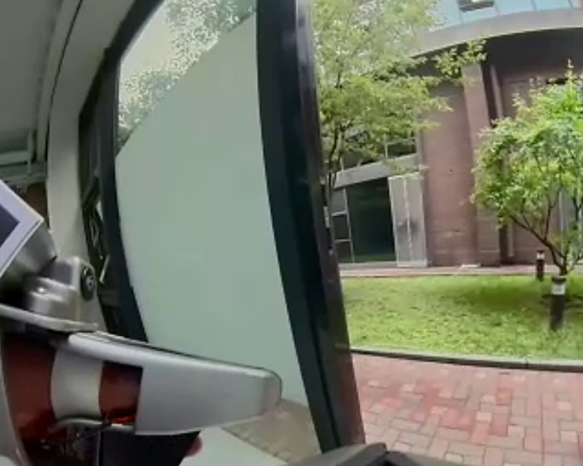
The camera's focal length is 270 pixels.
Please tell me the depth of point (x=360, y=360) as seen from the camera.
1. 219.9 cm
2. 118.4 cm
1. 219.9 cm
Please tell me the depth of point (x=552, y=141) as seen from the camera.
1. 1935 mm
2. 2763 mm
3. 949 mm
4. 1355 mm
1. 1935 mm
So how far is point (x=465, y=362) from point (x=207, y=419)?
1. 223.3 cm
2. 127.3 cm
1. 223.3 cm
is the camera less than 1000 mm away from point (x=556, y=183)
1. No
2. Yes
1. No
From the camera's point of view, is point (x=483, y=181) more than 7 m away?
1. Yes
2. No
2. No
